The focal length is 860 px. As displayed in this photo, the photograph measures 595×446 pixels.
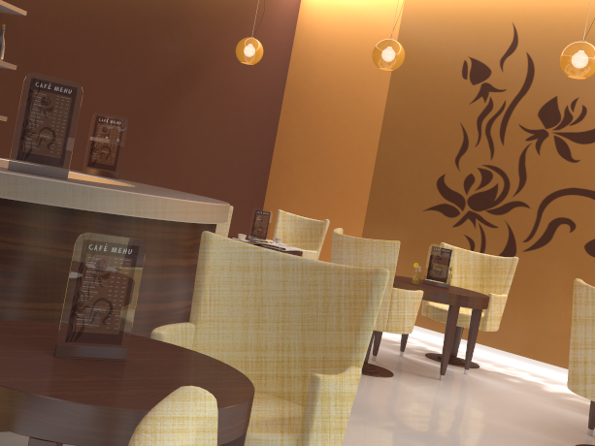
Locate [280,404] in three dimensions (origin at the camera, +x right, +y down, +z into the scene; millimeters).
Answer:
(-61, 648, 3115)

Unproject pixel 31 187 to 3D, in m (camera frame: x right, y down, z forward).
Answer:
(-1.02, -0.13, 3.24)

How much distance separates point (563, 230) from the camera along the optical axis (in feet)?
26.7

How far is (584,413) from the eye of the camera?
6.62m

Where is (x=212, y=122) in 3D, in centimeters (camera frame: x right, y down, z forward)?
(-96, -113, 964)

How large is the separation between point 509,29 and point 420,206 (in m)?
1.99

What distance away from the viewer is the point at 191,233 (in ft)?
13.3

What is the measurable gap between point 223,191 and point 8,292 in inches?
264

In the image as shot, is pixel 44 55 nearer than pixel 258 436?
No

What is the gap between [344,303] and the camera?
3134 millimetres

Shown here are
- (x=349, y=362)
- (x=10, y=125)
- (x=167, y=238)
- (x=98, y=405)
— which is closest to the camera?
(x=98, y=405)

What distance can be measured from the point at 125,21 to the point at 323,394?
6.41 meters

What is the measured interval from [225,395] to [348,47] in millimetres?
8141

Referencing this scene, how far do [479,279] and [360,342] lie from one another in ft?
17.5

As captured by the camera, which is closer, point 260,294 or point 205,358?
point 205,358

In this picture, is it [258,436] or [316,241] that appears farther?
[316,241]

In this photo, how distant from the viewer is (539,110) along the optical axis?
839 centimetres

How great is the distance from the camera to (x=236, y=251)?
3.26 metres

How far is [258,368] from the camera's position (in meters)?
3.26

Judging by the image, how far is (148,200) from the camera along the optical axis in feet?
11.8

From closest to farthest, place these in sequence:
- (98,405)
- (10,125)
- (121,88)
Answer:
(98,405) → (10,125) → (121,88)

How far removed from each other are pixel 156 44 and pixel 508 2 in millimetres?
3581

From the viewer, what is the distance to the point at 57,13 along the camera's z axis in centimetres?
747
